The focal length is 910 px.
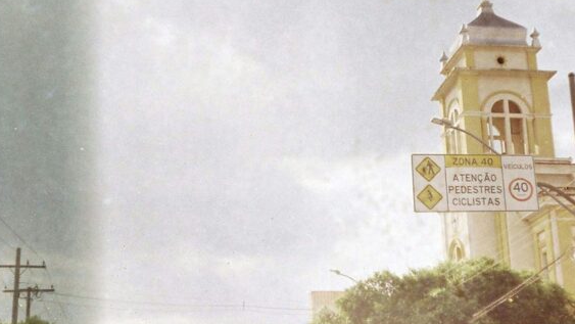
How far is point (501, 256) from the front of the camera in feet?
159

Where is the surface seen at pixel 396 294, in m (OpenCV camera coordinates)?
(4.21, 5.12, 34.69)

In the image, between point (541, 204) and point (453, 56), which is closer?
point (541, 204)

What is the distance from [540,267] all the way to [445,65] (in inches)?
574

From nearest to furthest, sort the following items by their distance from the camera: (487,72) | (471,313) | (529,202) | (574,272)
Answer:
1. (529,202)
2. (471,313)
3. (574,272)
4. (487,72)

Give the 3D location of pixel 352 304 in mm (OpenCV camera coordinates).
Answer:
(2531, 5497, 34952)

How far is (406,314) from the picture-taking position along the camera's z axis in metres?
33.5

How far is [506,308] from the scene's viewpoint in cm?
3451

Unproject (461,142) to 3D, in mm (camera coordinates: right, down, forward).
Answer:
(9773, -1096, 50555)

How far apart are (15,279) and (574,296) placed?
30.7 metres

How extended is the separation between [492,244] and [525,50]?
11919 mm

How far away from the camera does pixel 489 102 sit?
166 feet

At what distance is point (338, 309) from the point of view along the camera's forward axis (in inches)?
1407

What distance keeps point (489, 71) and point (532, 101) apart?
3.04 metres

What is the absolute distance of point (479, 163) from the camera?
63.8ft

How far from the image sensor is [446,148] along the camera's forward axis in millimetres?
53298

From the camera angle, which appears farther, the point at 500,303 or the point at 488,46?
the point at 488,46

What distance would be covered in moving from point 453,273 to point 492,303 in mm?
2735

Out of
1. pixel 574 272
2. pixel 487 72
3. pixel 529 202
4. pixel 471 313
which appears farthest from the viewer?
pixel 487 72

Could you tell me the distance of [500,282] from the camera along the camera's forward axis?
35673 millimetres

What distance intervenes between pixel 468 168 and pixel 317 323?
18164 millimetres

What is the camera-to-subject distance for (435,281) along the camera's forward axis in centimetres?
3522

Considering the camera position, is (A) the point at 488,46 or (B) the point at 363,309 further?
(A) the point at 488,46
